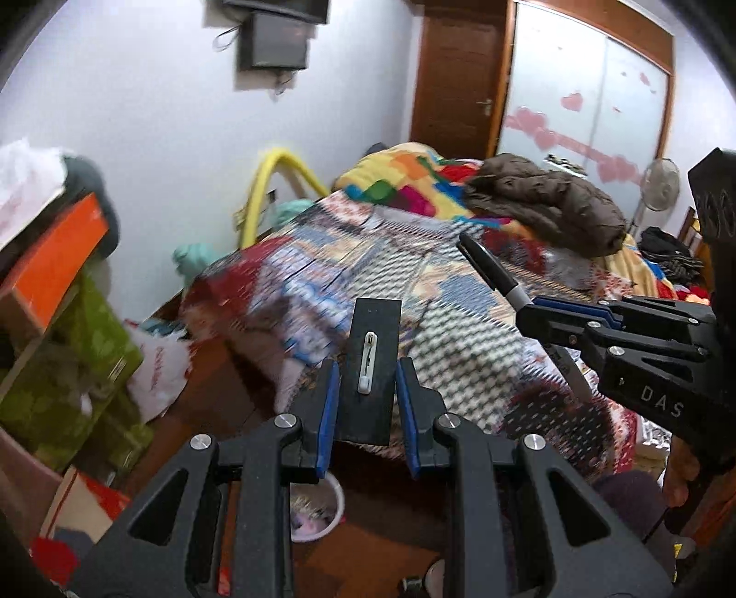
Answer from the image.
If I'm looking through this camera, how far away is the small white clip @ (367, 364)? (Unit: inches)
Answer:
4.9
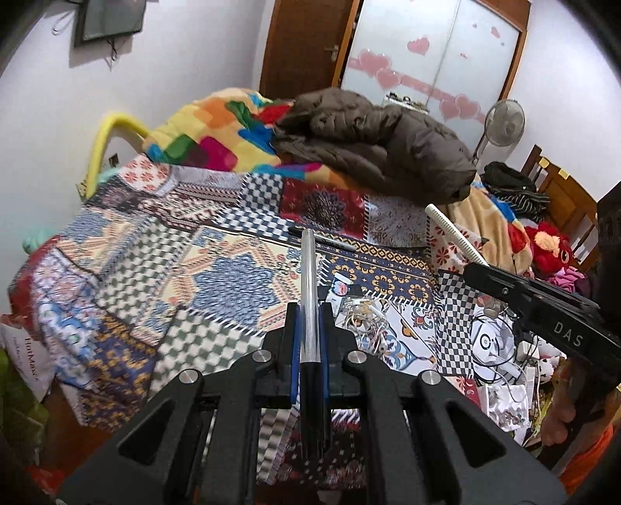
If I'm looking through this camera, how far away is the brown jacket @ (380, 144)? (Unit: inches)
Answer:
18.9
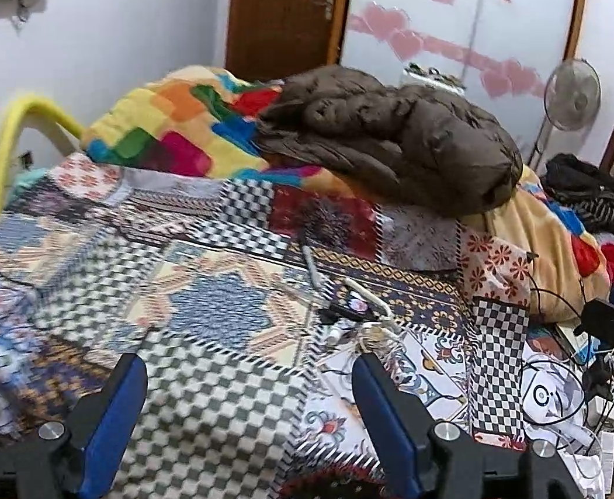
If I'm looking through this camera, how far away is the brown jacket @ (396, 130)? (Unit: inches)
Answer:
23.9
